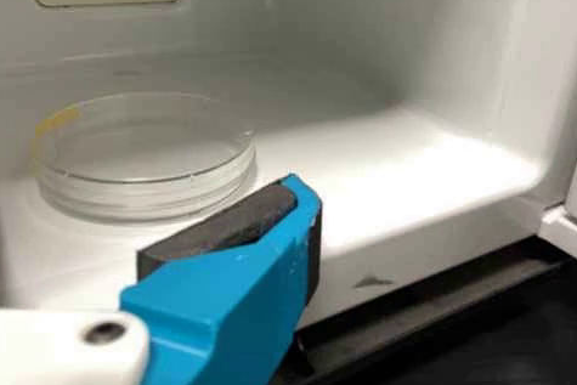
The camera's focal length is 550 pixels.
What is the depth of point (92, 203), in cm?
21.6
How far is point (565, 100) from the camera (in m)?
0.251
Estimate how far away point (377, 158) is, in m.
0.281
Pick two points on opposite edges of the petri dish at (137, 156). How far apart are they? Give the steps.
Real span: about 9.4 cm
Opposite edges: (33, 156), (254, 156)
Apparent span = 254 - 33 = 221 px
